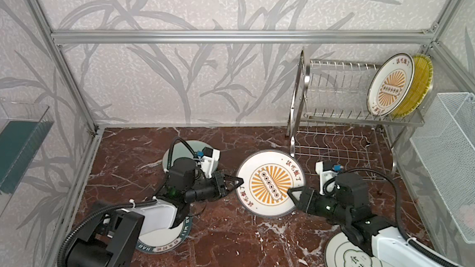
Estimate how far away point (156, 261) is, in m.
0.89
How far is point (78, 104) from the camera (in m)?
1.14
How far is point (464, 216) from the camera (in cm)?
75.3
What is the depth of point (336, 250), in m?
0.90
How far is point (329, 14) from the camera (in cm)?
94.3
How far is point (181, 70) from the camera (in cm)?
109.0
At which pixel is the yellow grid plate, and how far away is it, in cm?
(423, 71), 80.7 cm
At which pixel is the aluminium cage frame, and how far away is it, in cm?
(57, 37), 96.1 cm
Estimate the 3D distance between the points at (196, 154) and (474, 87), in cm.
77.0
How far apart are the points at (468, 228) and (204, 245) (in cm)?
68.3
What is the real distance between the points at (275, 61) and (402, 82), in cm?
41.0
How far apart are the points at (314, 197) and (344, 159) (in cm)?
36.9
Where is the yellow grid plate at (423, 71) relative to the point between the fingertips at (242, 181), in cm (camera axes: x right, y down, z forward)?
47.1, -29.6, -8.2
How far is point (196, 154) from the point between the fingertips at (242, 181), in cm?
15.4
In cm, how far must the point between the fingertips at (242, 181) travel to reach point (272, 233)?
20.1
